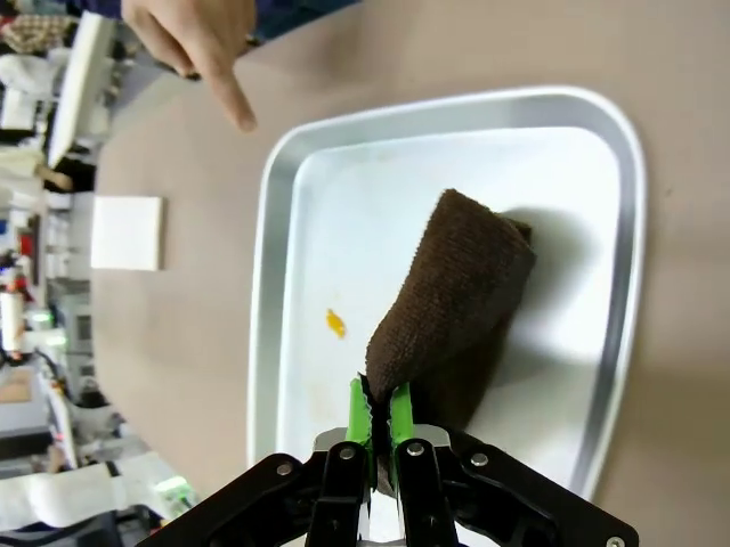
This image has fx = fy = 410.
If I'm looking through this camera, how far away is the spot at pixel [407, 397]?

Approx. 124mm.

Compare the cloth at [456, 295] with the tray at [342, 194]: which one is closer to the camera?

The cloth.

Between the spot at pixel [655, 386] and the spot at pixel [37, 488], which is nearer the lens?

The spot at pixel [655, 386].

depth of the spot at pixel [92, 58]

Approx. 1324mm.

